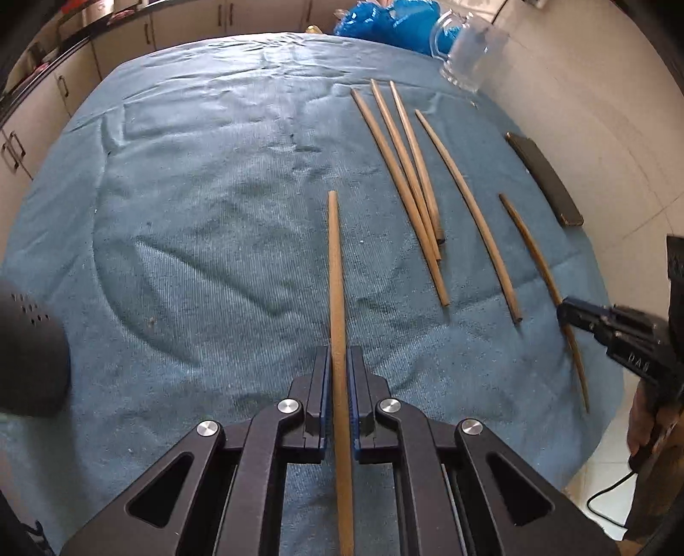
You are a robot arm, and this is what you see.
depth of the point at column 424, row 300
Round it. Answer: 6 inches
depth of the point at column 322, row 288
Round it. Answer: 6 inches
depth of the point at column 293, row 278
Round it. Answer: 6 inches
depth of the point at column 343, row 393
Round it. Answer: 5 inches
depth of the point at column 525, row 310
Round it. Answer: 7 inches
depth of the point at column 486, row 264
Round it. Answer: 7 inches
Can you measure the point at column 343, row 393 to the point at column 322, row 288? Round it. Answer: 2 inches
